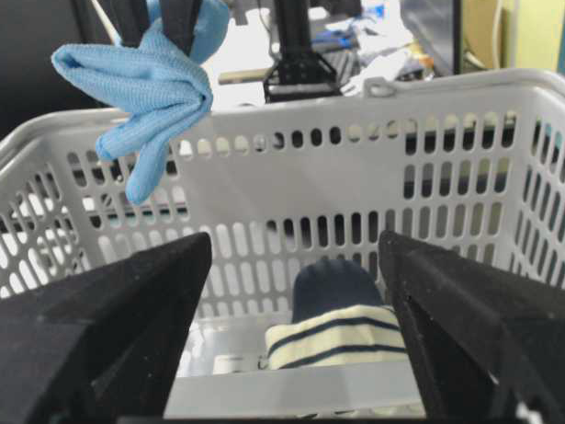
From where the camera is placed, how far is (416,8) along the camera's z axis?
4.559 ft

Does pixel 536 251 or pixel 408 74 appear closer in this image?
pixel 536 251

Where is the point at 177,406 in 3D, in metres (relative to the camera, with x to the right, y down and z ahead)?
(-0.038, 0.070, 0.215)

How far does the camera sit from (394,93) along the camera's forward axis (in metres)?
0.474

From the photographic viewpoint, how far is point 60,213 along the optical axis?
0.497 metres

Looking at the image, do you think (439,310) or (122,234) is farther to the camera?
(122,234)

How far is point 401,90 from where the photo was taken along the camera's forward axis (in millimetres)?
472

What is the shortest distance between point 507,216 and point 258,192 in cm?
21.4

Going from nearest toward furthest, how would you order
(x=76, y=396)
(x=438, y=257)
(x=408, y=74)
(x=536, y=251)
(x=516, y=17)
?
(x=76, y=396)
(x=438, y=257)
(x=536, y=251)
(x=408, y=74)
(x=516, y=17)

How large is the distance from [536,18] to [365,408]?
237.2cm

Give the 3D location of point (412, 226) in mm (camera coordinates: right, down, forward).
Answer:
(115, 13, 525)

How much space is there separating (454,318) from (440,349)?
0.083ft

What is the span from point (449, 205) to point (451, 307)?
422 mm

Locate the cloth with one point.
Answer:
[149,81]

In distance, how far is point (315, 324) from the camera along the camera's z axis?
383 millimetres

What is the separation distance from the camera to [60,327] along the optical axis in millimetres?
85

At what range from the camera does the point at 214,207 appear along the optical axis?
0.517 m

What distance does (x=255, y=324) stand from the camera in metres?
0.527
